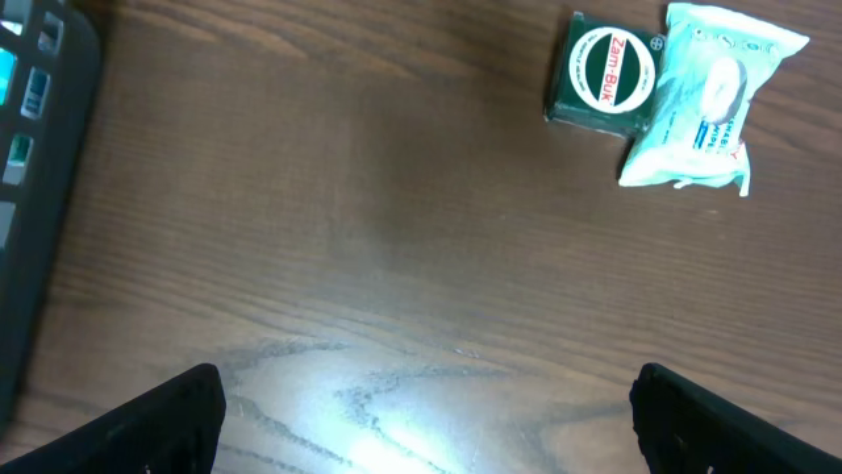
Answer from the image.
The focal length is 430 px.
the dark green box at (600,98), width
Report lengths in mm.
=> 64
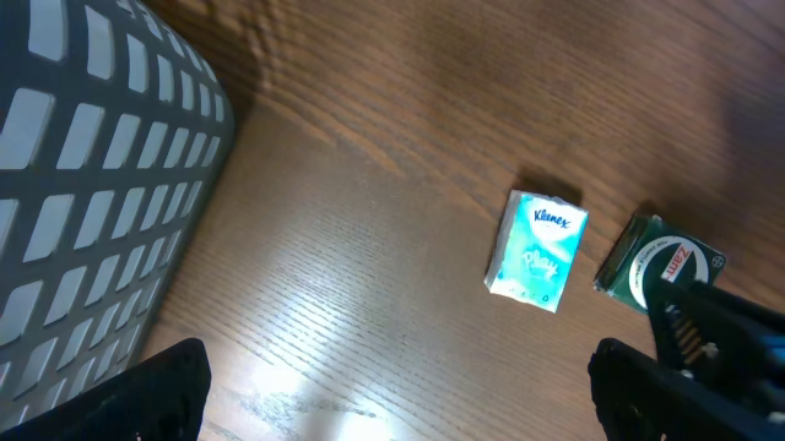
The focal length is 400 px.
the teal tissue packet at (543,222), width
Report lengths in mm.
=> 53
